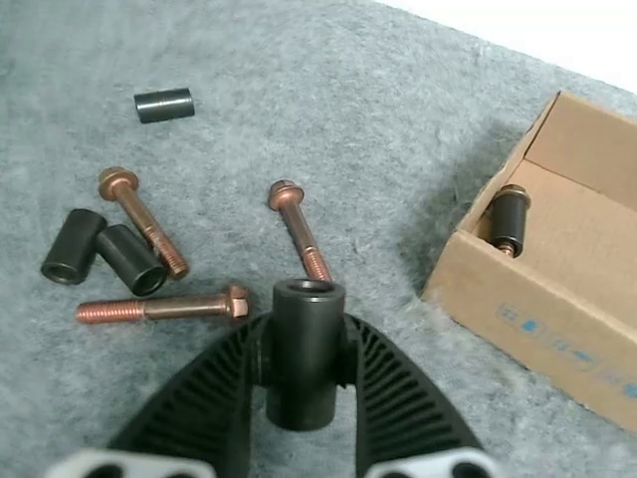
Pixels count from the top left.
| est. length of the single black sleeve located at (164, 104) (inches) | 1.3 |
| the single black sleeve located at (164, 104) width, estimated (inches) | 0.7 |
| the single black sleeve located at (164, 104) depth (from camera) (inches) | 11.0 |
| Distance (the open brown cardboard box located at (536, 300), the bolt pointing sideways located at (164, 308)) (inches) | 6.0 |
